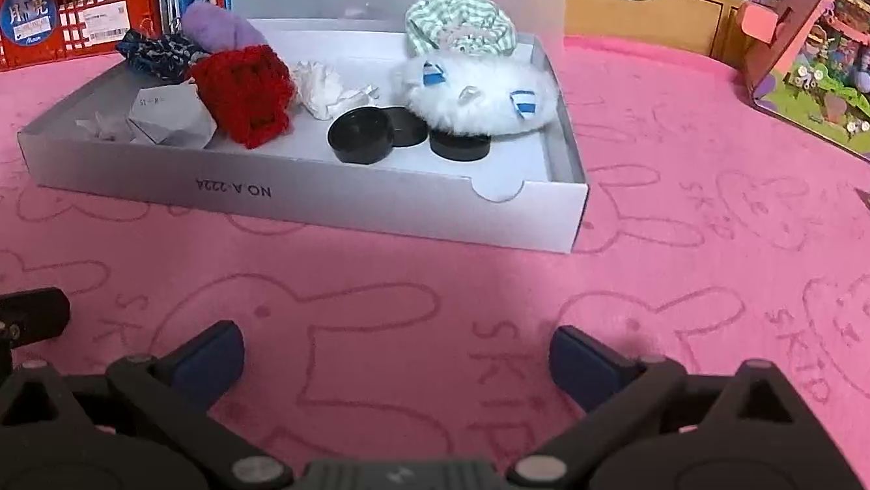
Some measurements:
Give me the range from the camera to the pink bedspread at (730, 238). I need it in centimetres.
~21.4 cm.

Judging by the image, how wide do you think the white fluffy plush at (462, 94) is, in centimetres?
~4.2 cm.

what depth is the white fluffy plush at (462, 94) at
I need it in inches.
~9.2 in.

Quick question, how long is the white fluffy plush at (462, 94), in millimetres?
~87 mm.

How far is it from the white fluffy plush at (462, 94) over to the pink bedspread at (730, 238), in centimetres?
~16.2 cm.

